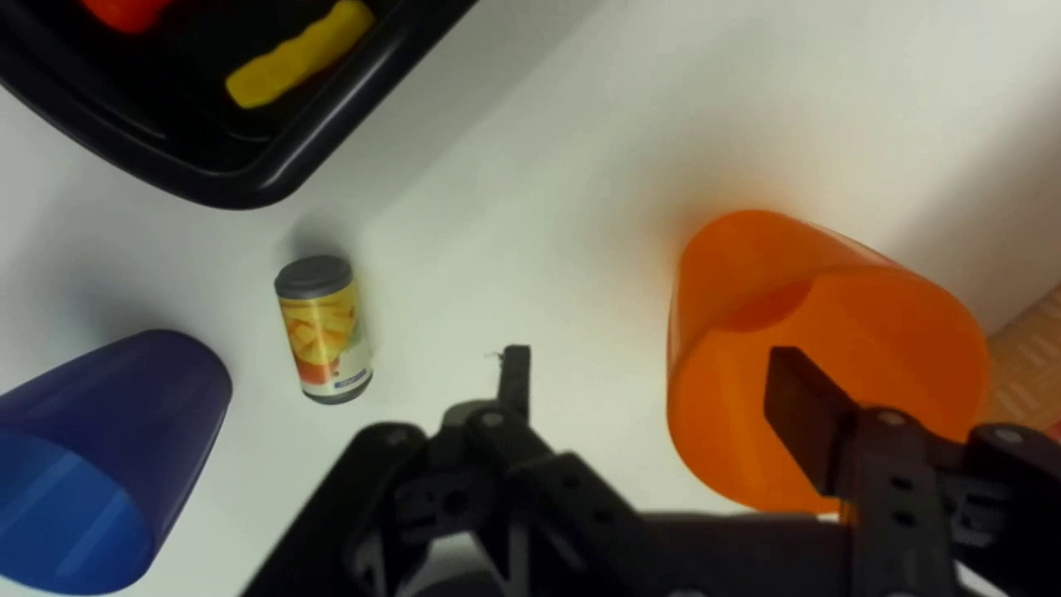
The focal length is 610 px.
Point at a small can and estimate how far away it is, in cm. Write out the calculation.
Pixel: (323, 332)
Edge pixels: (308, 256), (346, 400)
Size in pixels = √((346 − 308)² + (400 − 256)²) = 149 px
True size ≈ 5.7 cm
Depth = focal length × true size / size in pixels = 610 × 5.7 / 149 = 23.3 cm
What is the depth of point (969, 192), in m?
0.207
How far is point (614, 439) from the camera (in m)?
0.268
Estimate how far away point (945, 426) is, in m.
0.160
